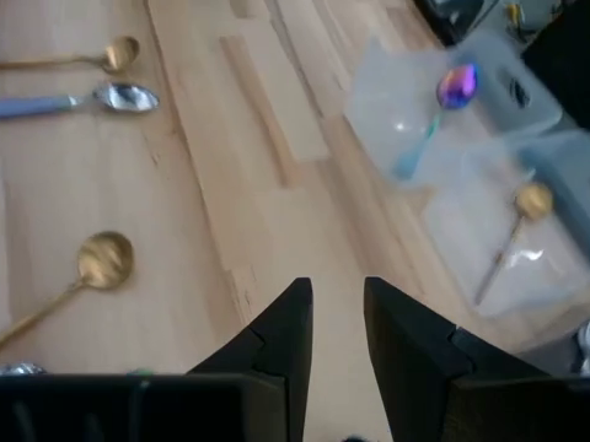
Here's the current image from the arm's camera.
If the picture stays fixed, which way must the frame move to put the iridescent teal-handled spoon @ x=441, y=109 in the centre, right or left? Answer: Right
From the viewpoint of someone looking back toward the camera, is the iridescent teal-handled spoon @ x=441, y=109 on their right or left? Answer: Left
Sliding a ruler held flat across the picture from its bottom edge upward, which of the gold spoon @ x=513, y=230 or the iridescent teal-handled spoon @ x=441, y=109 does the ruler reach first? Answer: The gold spoon
